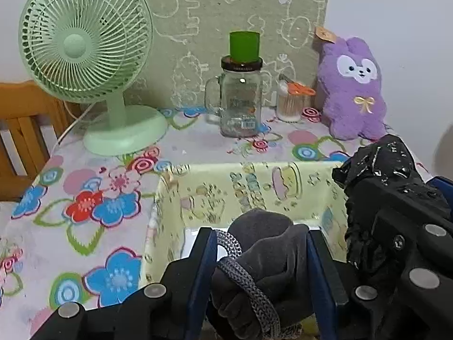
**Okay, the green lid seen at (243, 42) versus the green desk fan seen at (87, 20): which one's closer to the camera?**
The green desk fan is closer.

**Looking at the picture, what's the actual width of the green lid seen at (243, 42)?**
Best guess: 48 mm.

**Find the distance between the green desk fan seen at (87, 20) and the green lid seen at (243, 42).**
Approximately 248 mm.

